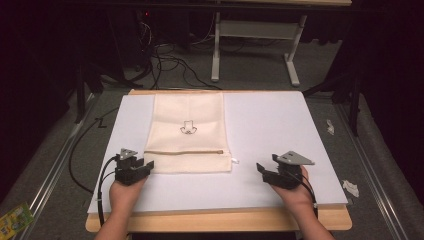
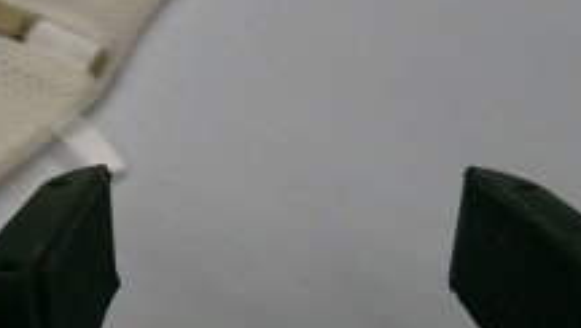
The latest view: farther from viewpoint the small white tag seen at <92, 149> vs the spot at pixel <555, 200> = The small white tag seen at <92, 149>.
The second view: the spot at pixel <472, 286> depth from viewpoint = 4in.
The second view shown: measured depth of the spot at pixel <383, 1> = 10in.
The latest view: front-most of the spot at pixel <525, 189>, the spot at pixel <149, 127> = The spot at pixel <525, 189>.
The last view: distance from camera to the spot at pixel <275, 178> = 7in.
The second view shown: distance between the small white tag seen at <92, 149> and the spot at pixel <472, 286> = 5in.
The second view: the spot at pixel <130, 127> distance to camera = 8in.
